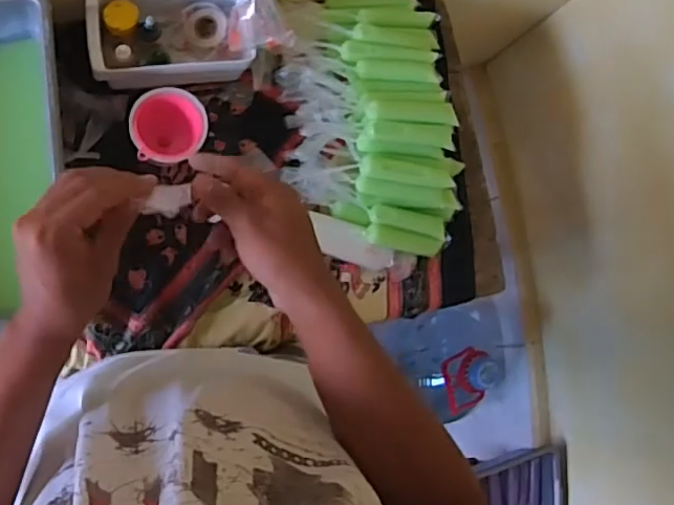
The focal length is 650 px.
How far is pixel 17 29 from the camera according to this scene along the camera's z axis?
26.81 inches

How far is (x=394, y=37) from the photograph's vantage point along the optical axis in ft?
2.726

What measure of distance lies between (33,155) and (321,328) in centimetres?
49.1

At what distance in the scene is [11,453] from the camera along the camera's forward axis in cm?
42.0

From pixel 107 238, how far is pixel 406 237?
19.83 inches

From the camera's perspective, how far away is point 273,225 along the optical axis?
0.497 m

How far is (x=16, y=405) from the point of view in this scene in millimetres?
417

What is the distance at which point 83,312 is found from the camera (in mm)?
432

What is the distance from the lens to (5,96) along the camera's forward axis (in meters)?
0.723

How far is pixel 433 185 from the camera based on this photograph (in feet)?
2.743

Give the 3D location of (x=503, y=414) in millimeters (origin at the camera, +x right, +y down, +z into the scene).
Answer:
(386, 358, 1389)

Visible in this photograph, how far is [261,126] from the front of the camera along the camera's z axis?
84.7 cm

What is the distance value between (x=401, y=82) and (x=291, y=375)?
0.460 meters

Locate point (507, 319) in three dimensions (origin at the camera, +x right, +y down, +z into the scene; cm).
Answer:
(38.0, 14.8, 137.8)

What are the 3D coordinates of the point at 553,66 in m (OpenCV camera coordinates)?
(0.430, -0.332, 1.149)
